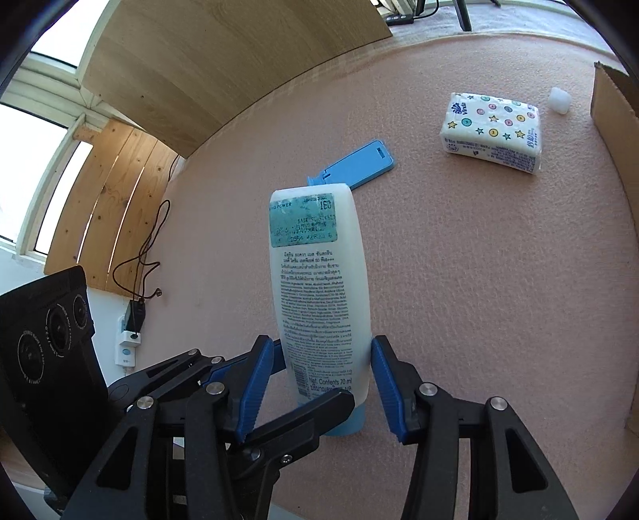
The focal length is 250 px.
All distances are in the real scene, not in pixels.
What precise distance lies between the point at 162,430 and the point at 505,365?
6.58 inches

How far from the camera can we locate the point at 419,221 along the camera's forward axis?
0.514 ft

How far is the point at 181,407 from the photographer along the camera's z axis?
0.070 metres

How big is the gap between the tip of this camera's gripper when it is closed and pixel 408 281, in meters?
0.069

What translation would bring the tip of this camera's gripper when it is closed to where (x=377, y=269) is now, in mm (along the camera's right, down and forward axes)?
(38, -42, 38)

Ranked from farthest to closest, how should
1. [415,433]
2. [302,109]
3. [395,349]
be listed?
[302,109] > [395,349] > [415,433]

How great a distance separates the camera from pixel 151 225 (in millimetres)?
513

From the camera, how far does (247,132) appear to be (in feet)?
1.124

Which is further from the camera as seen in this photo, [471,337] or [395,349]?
[395,349]

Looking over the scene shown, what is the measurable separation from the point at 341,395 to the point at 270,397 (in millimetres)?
122

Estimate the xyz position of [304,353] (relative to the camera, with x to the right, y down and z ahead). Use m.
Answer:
(-0.008, 0.037, 0.116)

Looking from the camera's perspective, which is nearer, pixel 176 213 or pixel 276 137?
pixel 276 137

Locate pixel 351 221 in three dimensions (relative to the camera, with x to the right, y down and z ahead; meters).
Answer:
(0.014, -0.024, 0.105)

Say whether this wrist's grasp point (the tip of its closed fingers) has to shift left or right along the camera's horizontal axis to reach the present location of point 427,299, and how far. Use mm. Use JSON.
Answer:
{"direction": "right", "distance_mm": 65}

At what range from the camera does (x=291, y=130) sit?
10.64 inches

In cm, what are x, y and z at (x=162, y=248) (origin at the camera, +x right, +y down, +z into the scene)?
(-32.4, -6.0, 42.9)

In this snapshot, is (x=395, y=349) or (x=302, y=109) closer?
(x=395, y=349)

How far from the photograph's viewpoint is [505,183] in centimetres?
12.4

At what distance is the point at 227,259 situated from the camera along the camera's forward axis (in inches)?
10.73

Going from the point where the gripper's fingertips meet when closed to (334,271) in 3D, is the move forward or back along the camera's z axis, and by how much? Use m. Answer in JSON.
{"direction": "back", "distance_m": 0.023}

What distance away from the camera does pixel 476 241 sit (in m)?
0.131

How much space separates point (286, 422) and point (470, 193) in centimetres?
17.0

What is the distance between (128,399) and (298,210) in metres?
0.146

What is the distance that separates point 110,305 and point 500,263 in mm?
669

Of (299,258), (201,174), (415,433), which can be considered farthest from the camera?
(201,174)

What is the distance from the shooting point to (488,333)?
116mm

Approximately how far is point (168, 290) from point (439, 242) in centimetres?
40.4
